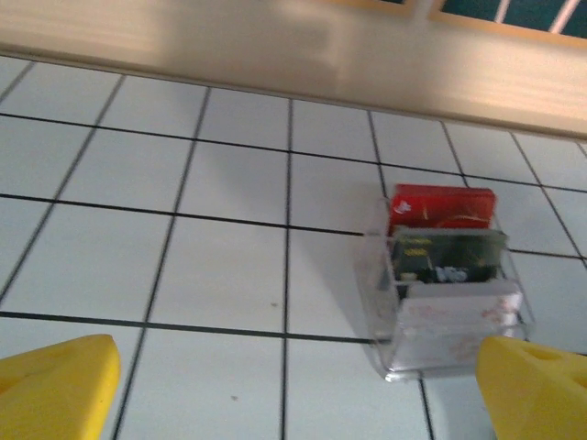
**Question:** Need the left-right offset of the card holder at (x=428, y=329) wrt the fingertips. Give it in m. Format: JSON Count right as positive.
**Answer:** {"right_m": 0.091}

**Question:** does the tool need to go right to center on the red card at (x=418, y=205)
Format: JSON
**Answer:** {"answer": true}

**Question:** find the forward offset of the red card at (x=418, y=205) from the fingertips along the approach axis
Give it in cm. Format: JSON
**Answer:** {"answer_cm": 17.6}

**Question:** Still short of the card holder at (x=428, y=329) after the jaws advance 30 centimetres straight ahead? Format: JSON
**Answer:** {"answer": false}

